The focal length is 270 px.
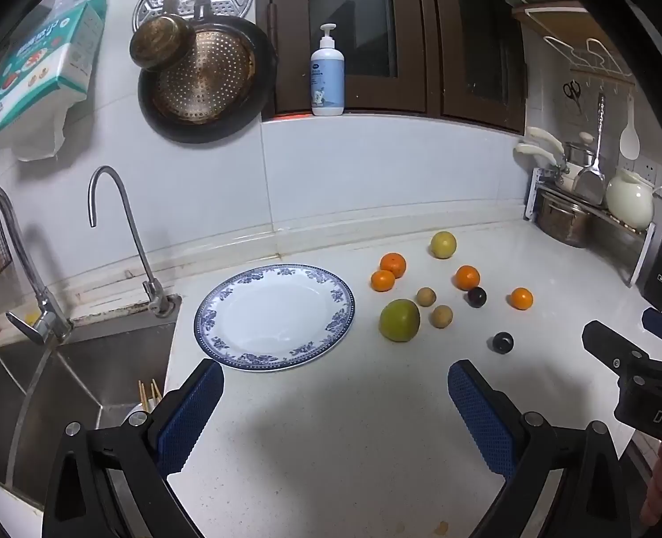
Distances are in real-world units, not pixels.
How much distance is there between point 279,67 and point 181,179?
0.27m

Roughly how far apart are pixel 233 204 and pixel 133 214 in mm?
195

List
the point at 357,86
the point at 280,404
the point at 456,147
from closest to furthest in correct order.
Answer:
the point at 280,404
the point at 357,86
the point at 456,147

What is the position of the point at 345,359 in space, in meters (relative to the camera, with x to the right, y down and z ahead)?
(0.016, 0.100, 0.291)

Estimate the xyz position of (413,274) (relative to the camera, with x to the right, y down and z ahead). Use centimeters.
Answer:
(13.6, 0.8, 43.5)

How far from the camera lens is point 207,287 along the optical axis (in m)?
0.43

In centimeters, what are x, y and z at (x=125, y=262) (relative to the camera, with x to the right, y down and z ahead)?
(-39.9, -1.9, 42.1)

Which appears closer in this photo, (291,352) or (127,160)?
(291,352)

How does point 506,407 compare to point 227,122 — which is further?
point 227,122

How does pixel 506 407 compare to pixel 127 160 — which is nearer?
pixel 506 407

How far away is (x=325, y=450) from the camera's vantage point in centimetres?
19.9

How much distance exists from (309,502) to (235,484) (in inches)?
2.56

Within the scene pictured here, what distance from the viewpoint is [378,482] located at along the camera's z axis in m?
0.17

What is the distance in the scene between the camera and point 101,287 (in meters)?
0.41

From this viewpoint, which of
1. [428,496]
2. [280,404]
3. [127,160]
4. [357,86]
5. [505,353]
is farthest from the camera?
[357,86]

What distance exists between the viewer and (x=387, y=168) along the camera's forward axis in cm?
50.2

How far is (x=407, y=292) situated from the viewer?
0.39m

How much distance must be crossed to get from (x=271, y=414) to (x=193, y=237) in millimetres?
355

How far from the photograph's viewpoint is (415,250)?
0.51 metres

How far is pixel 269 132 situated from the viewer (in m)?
0.41

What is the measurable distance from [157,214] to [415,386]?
48.0 cm

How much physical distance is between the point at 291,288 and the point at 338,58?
0.41 metres

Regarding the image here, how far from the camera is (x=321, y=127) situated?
0.43 m
